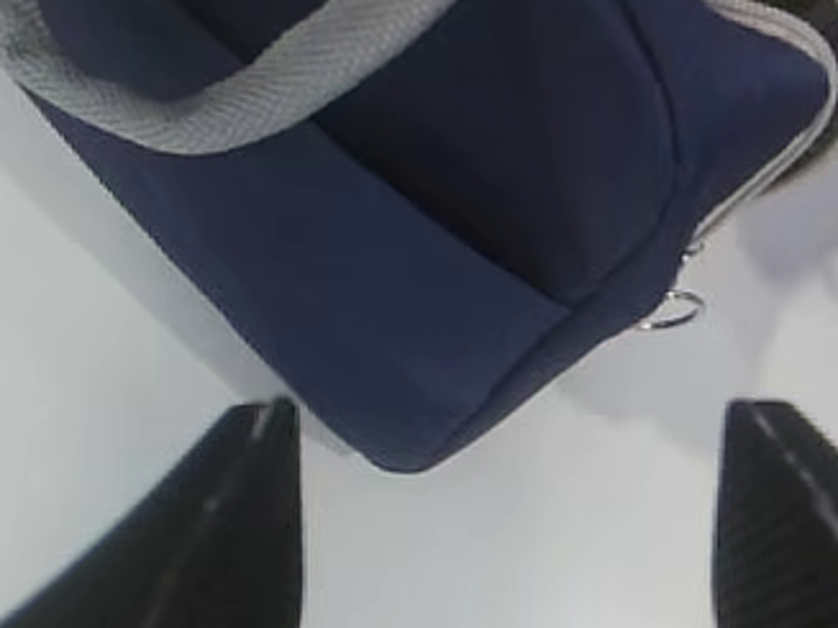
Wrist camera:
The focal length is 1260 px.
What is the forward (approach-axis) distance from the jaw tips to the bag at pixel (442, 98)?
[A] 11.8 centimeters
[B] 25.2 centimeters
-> [A]
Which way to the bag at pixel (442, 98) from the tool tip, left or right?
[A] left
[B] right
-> [A]
